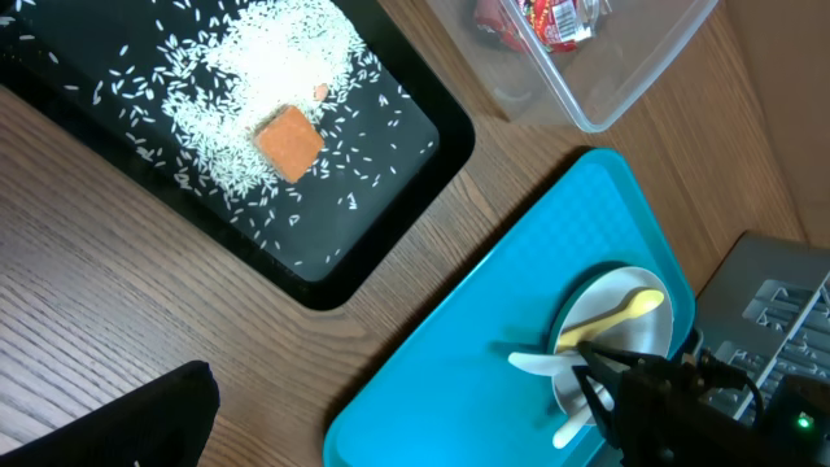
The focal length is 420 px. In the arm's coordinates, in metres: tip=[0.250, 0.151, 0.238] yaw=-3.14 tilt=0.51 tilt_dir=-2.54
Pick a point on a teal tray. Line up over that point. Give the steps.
Teal tray: at (448, 409)
Where the gripper would land: (278, 225)
Gap right in the picture ~ 0.151 m
Gap up in the picture ~ -0.191 m
Picture right, in the arm's axes = (cos(yaw), sin(yaw)) = (cos(-3.14), sin(-3.14)) = (-1.000, -0.002)
Picture up, in the arm's axes = (-sin(yaw), cos(yaw)) = (0.002, -1.000)
Move = gap right * picture right + gap up * picture up = 0.151 * (-1.000, -0.002) + (-0.191) * (0.002, -1.000) = (-0.151, 0.191) m
Goal = tip + move = (0.250, 0.151) + (-0.151, 0.191) = (0.099, 0.342) m
Distance to move = sqrt((-0.151)**2 + 0.191**2) = 0.243 m
Already lined up (within 0.02 m)? 0.243 >= 0.02, so no
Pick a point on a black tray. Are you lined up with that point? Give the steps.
Black tray: at (436, 140)
Where the gripper would land: (278, 225)
Gap right in the picture ~ 0.130 m
Gap up in the picture ~ 0.065 m
Picture right, in the arm's axes = (cos(yaw), sin(yaw)) = (cos(-3.14), sin(-3.14)) = (-1.000, -0.002)
Picture up, in the arm's axes = (-sin(yaw), cos(yaw)) = (0.002, -1.000)
Move = gap right * picture right + gap up * picture up = 0.130 * (-1.000, -0.002) + 0.065 * (0.002, -1.000) = (-0.130, -0.065) m
Goal = tip + move = (0.250, 0.151) + (-0.130, -0.065) = (0.120, 0.086) m
Distance to move = sqrt((-0.130)**2 + (-0.065)**2) = 0.145 m
Lined up (within 0.02 m)? 0.145 >= 0.02, so no
